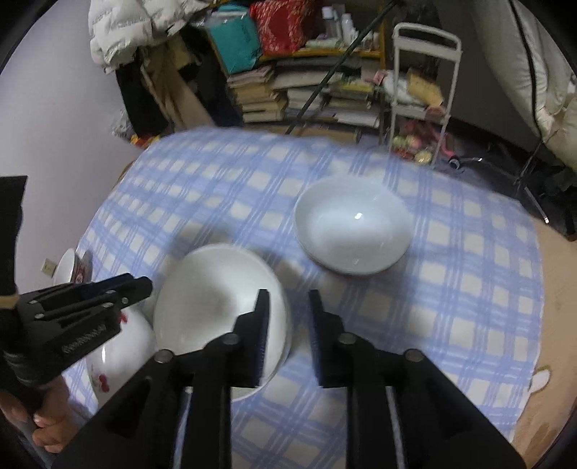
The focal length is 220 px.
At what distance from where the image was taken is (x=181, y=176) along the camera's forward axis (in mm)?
357

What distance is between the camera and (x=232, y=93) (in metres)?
0.86

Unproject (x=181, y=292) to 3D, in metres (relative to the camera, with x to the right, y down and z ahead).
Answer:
(-0.104, 0.052, 0.195)

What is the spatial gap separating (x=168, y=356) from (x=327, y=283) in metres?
0.18

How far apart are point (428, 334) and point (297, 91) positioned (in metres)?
0.95

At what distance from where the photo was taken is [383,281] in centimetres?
20.6

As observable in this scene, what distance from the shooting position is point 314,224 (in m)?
0.24

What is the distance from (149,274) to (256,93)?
0.89m

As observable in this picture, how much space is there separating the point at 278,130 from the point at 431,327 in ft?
3.32

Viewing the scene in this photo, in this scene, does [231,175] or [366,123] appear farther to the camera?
[366,123]

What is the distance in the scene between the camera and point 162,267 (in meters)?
0.27

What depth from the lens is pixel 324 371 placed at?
0.07 m

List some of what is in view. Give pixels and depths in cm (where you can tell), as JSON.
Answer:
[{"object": "white wire cart", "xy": [422, 90]}, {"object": "small red-patterned bowl", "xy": [72, 267]}, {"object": "large white bowl", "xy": [216, 299], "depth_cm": 21.7}, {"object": "cherry-print plate", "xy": [119, 346], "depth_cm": 22.2}]

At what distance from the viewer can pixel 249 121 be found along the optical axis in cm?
98.6

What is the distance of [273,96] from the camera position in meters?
0.83

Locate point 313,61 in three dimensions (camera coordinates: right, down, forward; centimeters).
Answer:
(10.1, -69.5, 66.3)

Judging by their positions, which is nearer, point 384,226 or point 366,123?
point 384,226

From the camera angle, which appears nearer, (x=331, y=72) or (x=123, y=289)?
(x=123, y=289)
